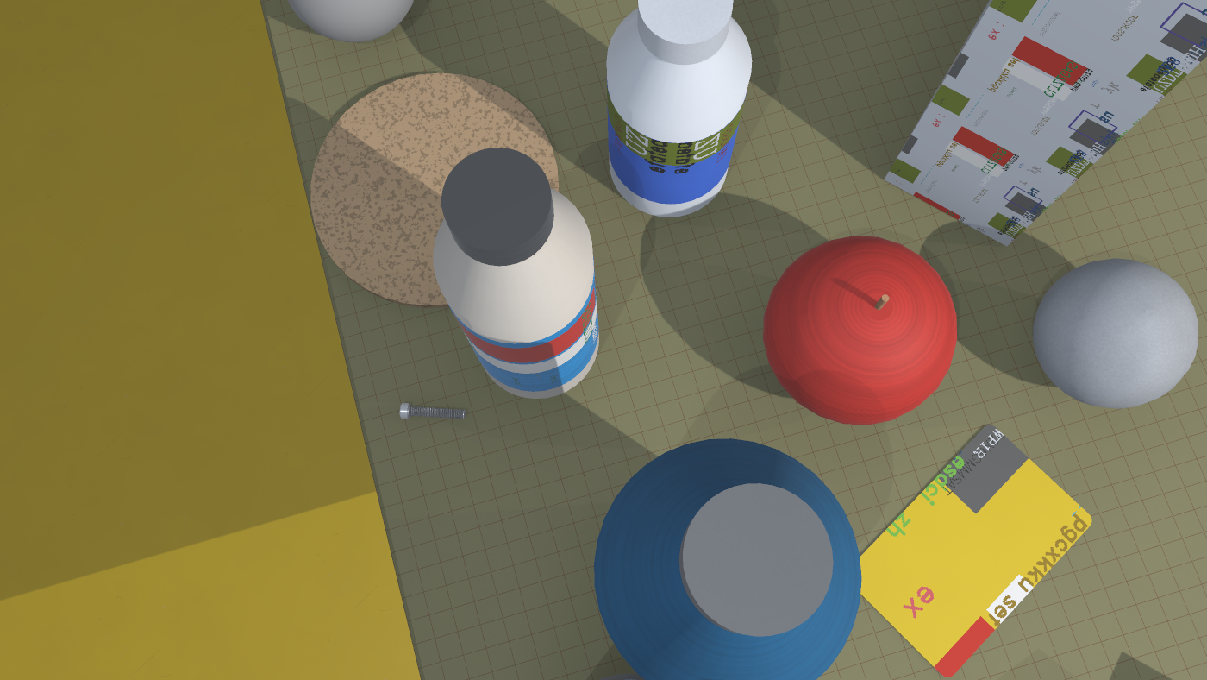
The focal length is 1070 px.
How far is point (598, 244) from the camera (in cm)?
44.9
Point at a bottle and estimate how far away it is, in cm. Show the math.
Pixel: (675, 103)
Edge pixels: (608, 108), (741, 108)
Apparent span = 741 - 608 = 133 px
Actual span: about 4.8 cm
Distance = focal length * actual span / apparent span = 1070 * 4.8 / 133 = 38.6 cm
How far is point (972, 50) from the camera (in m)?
0.35
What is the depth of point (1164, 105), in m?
0.46
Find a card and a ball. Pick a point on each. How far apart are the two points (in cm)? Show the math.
Card: at (969, 550), depth: about 41.5 cm
Ball: at (1116, 333), depth: about 38.1 cm
Gap across the image: about 9.3 cm
Depth gap = 41.5 - 38.1 = 3.4 cm
Distance = sqrt(gap across the image^2 + depth gap^2) = sqrt(9.3^2 + 3.4^2) = 9.9 cm
